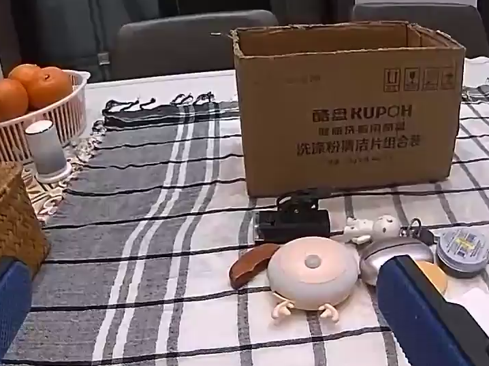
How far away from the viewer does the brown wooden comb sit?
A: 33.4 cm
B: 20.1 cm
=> A: 33.4 cm
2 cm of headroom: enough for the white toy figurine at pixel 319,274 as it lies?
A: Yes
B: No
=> B: No
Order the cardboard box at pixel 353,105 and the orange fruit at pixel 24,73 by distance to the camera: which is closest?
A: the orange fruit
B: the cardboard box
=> B: the cardboard box
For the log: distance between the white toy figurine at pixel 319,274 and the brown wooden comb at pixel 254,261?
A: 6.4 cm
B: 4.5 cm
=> A: 6.4 cm
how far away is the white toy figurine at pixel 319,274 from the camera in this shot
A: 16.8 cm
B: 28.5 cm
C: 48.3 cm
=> B: 28.5 cm
